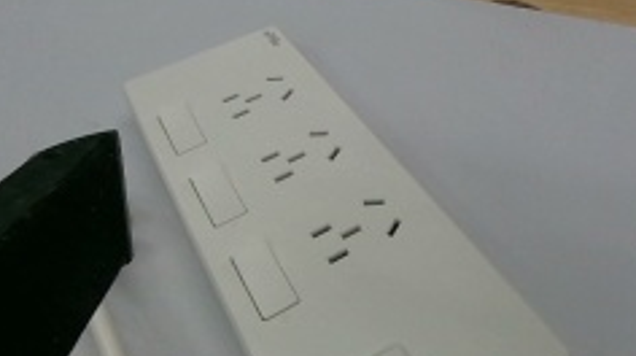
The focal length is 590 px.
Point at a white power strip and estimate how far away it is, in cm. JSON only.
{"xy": [397, 341], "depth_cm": 18.3}
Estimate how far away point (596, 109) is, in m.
0.286
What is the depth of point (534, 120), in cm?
28.4
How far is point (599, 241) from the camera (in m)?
0.233
